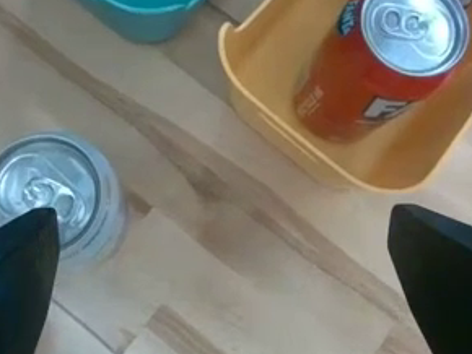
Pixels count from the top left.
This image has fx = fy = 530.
Q: Depth estimate for the red soda can @ <391, 52>, please.
A: Approximately 25.6 cm
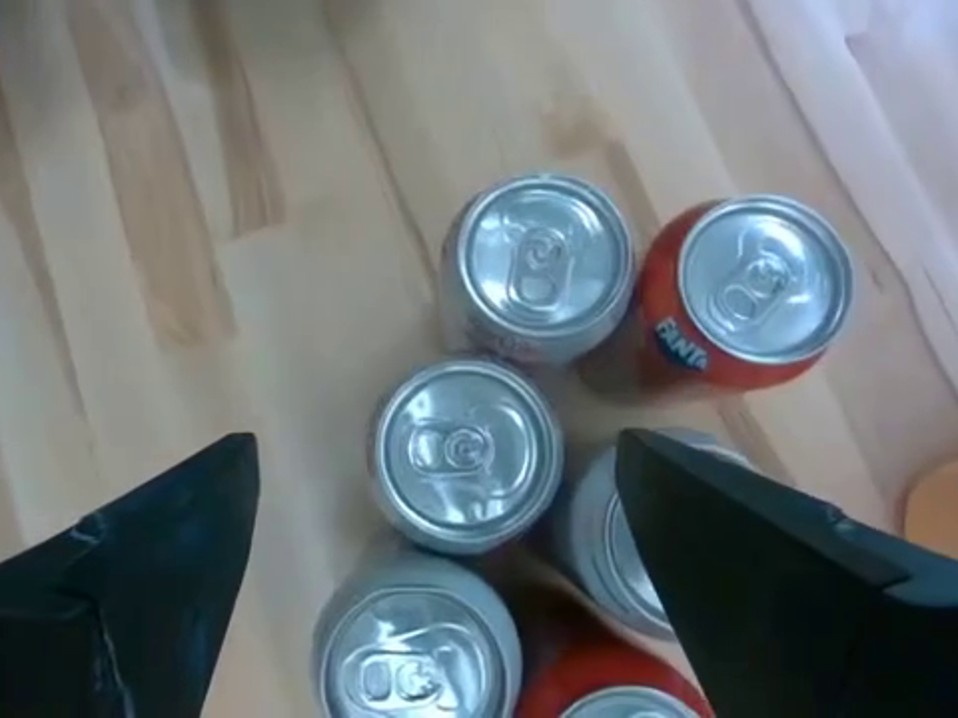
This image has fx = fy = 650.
Q: Depth estimate for the silver can @ <466, 435>, please.
A: Approximately 19.7 cm
